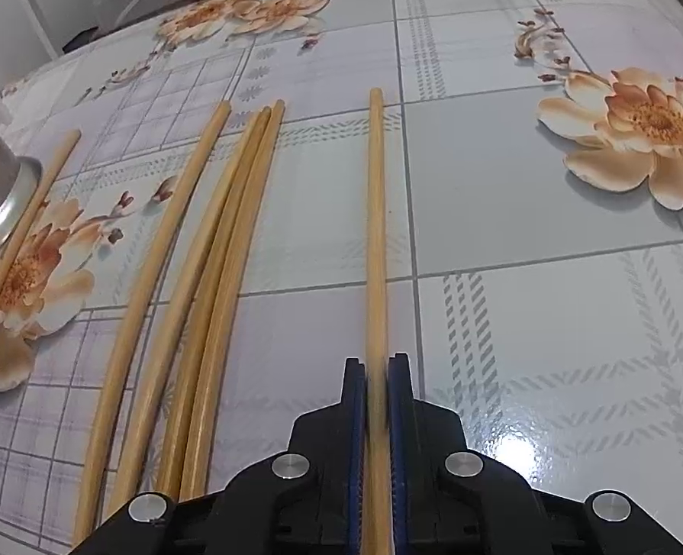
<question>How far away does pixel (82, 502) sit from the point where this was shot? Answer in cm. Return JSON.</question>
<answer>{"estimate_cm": 12.5}</answer>
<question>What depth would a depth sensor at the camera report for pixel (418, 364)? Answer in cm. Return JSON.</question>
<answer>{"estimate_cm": 13.1}</answer>
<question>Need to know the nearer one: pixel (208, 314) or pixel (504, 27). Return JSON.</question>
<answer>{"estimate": "pixel (208, 314)"}</answer>
